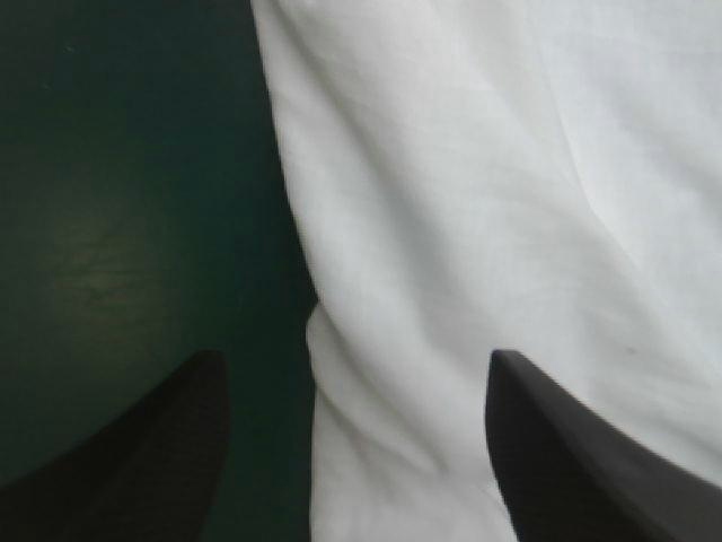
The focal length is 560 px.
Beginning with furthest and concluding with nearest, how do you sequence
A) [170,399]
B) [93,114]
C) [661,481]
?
[93,114]
[170,399]
[661,481]

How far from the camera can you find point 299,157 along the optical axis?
0.558 feet

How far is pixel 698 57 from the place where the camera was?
17.6 centimetres

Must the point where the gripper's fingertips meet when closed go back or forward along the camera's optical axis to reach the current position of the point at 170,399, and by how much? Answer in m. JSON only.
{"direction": "back", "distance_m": 0.026}

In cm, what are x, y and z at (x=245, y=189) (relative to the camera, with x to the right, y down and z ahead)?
(-3.5, -1.7, 17.7)

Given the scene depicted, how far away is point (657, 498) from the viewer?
67 mm

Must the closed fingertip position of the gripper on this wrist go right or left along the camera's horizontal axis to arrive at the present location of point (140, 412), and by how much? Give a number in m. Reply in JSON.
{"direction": "left", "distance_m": 0.036}

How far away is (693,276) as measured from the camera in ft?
0.621

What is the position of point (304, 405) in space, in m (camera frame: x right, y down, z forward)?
(-0.018, 0.056, 0.191)

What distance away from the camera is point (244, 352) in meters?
0.186

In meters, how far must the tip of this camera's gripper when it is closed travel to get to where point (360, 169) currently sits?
0.073

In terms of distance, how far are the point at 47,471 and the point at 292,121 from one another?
118mm

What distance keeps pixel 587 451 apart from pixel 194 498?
66 millimetres

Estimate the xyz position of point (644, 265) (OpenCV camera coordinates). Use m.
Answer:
(0.096, 0.008, 0.187)

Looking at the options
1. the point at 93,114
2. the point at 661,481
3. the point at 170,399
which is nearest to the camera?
the point at 661,481

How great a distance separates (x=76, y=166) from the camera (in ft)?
0.566

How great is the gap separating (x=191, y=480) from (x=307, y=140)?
10.3 centimetres

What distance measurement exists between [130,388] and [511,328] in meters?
0.126

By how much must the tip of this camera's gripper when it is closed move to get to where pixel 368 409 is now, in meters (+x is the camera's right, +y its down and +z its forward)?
(0.002, 0.023, 0.064)

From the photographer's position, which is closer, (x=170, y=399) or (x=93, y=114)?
(x=170, y=399)

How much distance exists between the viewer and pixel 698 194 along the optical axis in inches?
7.25

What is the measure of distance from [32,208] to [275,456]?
0.371 ft

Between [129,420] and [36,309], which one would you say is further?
[36,309]

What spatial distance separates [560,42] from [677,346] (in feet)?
0.344

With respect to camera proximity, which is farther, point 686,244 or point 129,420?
point 686,244

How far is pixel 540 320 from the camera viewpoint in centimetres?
17.9

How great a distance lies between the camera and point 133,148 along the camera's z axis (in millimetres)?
173
